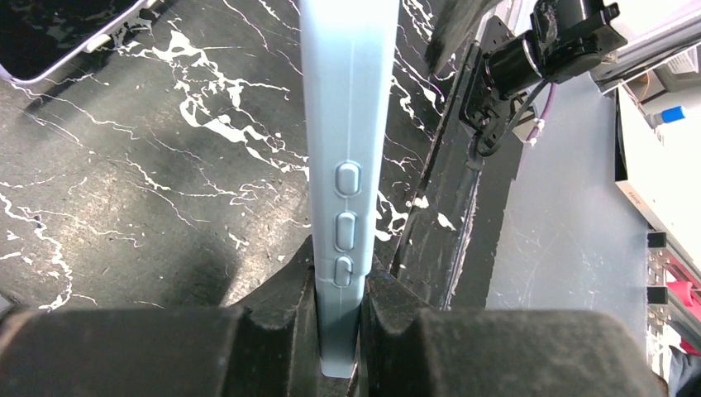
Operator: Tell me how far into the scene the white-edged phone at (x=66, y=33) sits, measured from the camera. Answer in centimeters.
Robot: 22.0 cm
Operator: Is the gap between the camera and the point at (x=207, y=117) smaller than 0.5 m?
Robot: Yes
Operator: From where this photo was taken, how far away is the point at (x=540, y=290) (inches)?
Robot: 17.3 in
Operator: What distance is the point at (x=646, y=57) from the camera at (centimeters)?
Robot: 64.5 cm
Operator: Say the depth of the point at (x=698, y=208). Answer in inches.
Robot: 31.3 in
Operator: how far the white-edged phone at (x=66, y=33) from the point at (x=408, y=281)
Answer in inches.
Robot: 12.4 in
